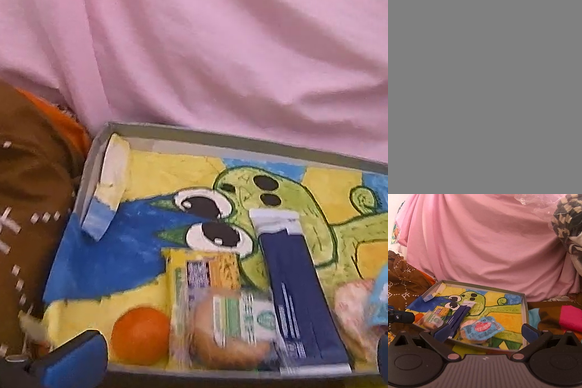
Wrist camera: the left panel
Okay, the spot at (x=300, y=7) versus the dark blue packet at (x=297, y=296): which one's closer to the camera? dark blue packet at (x=297, y=296)
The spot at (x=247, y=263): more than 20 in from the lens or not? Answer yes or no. no
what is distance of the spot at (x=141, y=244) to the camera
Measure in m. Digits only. 0.318
